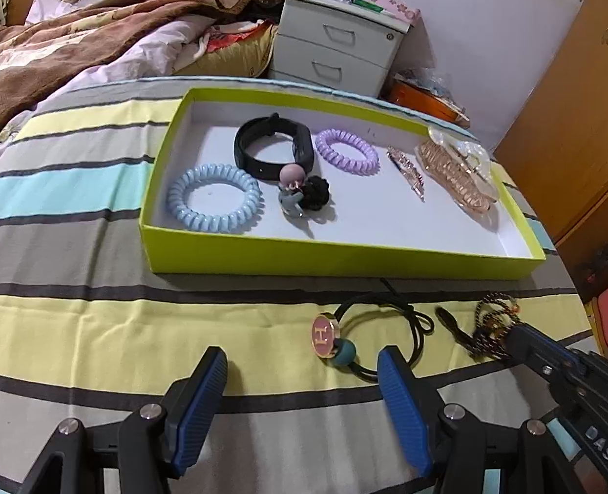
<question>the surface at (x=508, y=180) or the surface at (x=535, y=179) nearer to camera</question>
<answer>The surface at (x=508, y=180).</answer>
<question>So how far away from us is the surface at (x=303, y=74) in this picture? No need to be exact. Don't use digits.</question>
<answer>Ninety centimetres.</answer>
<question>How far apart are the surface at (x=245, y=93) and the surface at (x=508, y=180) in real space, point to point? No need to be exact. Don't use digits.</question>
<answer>Thirty-four centimetres.</answer>
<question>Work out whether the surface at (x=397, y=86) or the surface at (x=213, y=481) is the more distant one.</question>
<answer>The surface at (x=397, y=86).</answer>
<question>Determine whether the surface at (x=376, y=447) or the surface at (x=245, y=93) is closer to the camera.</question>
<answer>The surface at (x=376, y=447).</answer>
